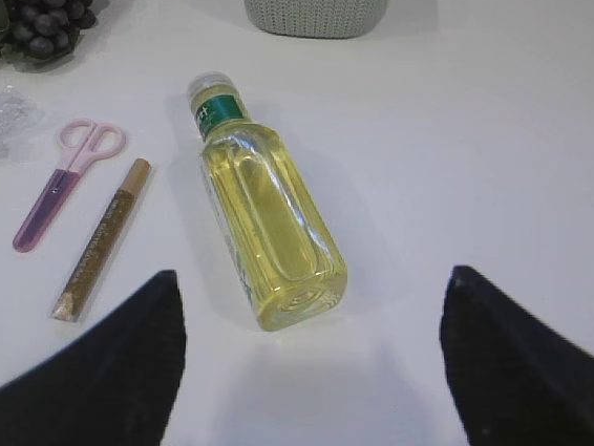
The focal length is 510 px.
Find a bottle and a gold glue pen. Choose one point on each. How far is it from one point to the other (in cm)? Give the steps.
Bottle: at (291, 268), depth ≈ 30.6 cm
Gold glue pen: at (69, 304), depth ≈ 32.8 cm
Gap in the image plane ≈ 14.3 cm
Depth gap = 32.8 - 30.6 = 2.2 cm
Distance = √(gap in the image plane² + depth gap²) = √(14.3² + 2.2²) = 14.5 cm
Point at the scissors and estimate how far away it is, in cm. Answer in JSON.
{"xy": [79, 154], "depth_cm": 40.6}
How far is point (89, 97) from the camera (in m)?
0.452
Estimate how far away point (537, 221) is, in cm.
39.8
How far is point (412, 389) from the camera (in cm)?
31.8
